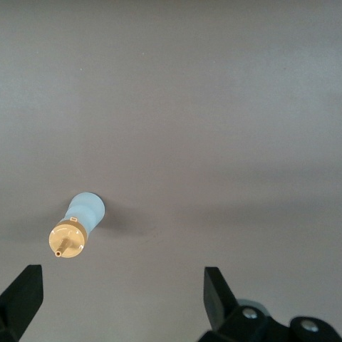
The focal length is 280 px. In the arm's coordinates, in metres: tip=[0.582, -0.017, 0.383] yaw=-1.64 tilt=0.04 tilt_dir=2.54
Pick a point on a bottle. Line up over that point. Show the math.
Bottle: at (75, 227)
Going straight down, the gripper lands at: (140, 172)
Error right in the picture: about -0.090 m
Error up in the picture: about -0.054 m
Picture right, in the arm's axes = (cos(yaw), sin(yaw)) = (cos(-1.64), sin(-1.64)) = (-0.069, -0.998)
Picture up, in the arm's axes = (-sin(yaw), cos(yaw)) = (0.998, -0.069)
Move = error right * picture right + error up * picture up = -0.090 * (-0.069, -0.998) + (-0.054) * (0.998, -0.069) = (-0.048, 0.094) m
Goal = tip + move = (0.582, -0.017) + (-0.048, 0.094) = (0.534, 0.077) m
Length of the move = sqrt((-0.048)^2 + 0.094^2) = 0.106 m
Lined up already (within 0.02 m)? 0.106 >= 0.02, so no
